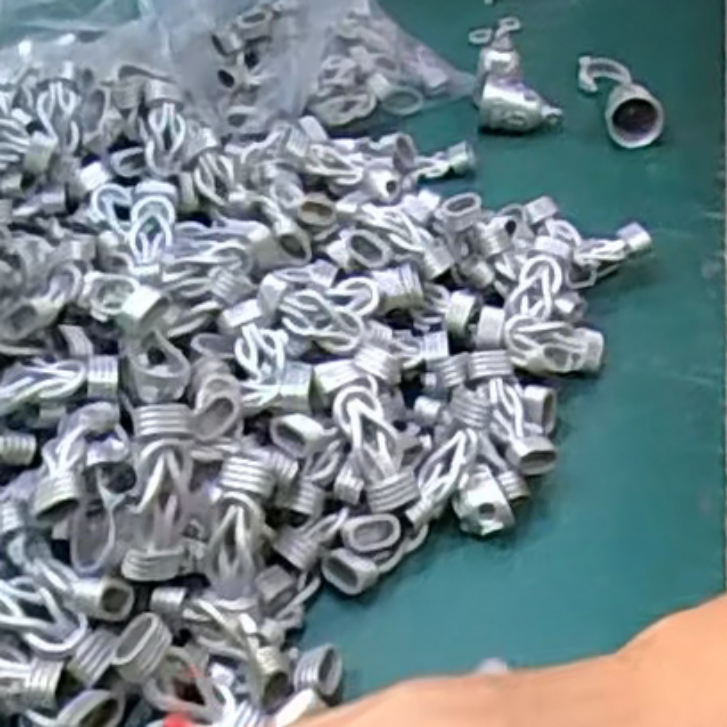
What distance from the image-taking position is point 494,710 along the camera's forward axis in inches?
9.28

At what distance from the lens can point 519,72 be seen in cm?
52.2

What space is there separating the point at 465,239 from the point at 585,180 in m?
0.10

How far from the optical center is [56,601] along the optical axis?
31.8 cm

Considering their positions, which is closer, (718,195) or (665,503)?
(665,503)

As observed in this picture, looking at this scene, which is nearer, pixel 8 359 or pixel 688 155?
pixel 8 359

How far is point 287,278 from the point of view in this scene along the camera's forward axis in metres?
0.39

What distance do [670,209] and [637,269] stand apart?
0.05 meters

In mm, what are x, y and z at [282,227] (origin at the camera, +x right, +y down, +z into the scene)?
(-27, -46, 388)

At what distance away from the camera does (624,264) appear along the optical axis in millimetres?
437

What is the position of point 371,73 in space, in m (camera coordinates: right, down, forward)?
(0.004, -0.135, 0.529)

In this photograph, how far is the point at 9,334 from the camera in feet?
1.18

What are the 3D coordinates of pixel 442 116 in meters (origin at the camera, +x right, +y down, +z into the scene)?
(0.037, -0.117, 0.537)

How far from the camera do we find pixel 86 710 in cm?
30.7

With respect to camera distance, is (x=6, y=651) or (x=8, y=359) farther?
(x=8, y=359)

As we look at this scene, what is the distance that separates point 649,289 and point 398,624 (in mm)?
172

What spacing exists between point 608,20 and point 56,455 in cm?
38.6

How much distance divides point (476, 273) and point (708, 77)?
0.20 metres

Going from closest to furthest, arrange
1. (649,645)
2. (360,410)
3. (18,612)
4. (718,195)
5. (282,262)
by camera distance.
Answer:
1. (649,645)
2. (18,612)
3. (360,410)
4. (282,262)
5. (718,195)

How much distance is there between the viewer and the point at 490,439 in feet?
1.19

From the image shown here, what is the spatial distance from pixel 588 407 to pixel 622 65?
0.718 feet

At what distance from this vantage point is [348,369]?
35.1 cm

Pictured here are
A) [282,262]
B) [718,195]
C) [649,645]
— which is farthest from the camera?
[718,195]
